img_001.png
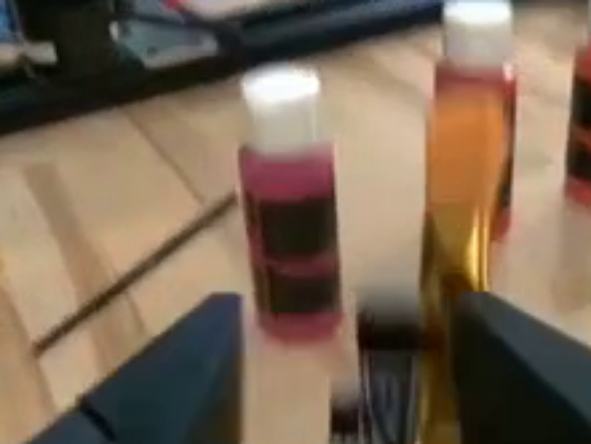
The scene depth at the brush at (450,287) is 0.111 metres.
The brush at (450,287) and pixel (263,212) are 0.194 metres apart.
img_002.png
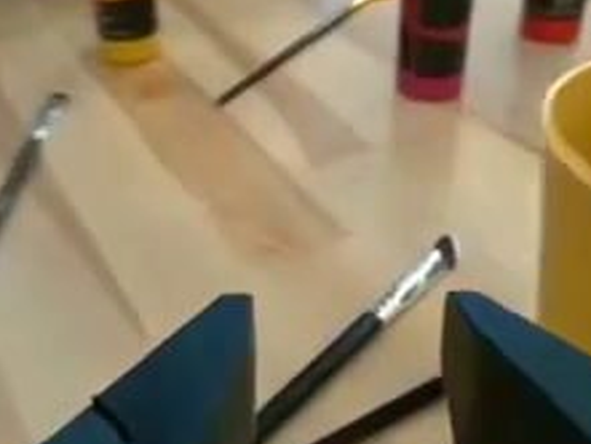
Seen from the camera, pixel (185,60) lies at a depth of 0.450 metres.
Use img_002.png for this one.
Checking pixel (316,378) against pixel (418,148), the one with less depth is pixel (316,378).
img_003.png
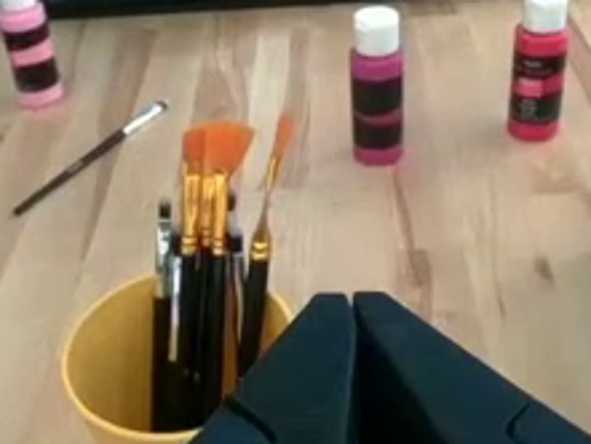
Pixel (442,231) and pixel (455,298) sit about 0.057 metres from each other.
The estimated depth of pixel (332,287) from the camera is 0.472 metres.
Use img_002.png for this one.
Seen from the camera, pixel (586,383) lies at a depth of 0.080 metres.
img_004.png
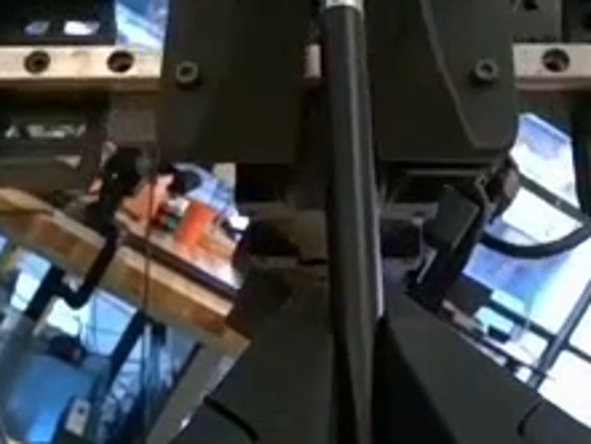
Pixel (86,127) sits 0.203 metres from the camera.
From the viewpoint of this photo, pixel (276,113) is 0.171 metres away.
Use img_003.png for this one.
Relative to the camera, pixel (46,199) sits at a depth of 0.556 metres.
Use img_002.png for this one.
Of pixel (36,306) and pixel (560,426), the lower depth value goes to pixel (560,426).
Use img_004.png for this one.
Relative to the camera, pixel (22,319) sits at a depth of 2.823 metres.
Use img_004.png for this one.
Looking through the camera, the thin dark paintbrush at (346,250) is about 0.103 metres away.
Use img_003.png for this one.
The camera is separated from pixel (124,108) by 0.642 metres.
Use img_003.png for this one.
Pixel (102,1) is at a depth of 0.774 metres.
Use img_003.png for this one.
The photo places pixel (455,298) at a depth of 0.460 metres.
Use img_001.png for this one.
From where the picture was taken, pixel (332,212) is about 0.309 metres away.
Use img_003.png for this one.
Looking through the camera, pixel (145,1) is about 0.774 metres away.
